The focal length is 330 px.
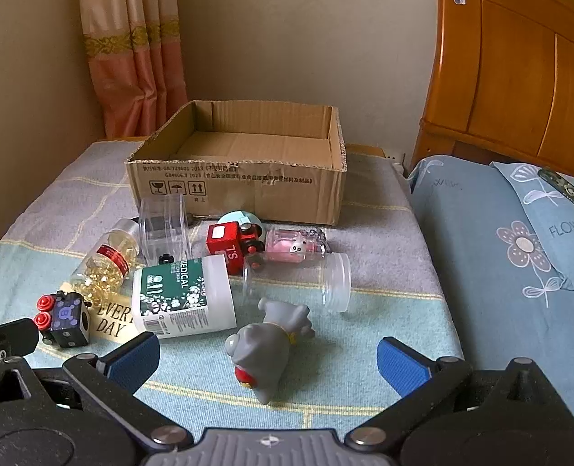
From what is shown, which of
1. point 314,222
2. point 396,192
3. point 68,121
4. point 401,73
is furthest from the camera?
point 401,73

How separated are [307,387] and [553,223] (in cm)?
66.3

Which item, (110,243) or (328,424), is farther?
(110,243)

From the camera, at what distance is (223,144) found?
0.55 metres

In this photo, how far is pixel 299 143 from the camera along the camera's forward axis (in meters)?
0.57

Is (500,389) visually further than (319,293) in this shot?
No

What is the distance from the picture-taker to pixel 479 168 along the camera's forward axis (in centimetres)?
81.0

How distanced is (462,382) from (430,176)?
79.2 centimetres

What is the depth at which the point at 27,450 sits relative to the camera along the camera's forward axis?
3.8 cm

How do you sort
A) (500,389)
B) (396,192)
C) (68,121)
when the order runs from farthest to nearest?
1. (68,121)
2. (396,192)
3. (500,389)

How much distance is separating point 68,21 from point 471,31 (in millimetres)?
1010

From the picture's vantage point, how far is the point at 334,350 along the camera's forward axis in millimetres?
278

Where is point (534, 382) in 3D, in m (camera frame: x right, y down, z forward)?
(0.068, 0.038, 0.067)

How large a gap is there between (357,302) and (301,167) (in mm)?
151

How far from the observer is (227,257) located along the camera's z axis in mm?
318

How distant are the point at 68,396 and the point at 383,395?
23.8 centimetres

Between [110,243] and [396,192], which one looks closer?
[110,243]

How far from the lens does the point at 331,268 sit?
291 millimetres

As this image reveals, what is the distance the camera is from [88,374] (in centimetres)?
7.2

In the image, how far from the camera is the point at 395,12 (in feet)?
2.65

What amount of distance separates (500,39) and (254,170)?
82.2 cm

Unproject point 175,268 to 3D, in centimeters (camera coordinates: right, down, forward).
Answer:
(-9.6, 3.0, 28.2)

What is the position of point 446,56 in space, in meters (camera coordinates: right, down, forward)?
(0.412, -0.457, 0.720)
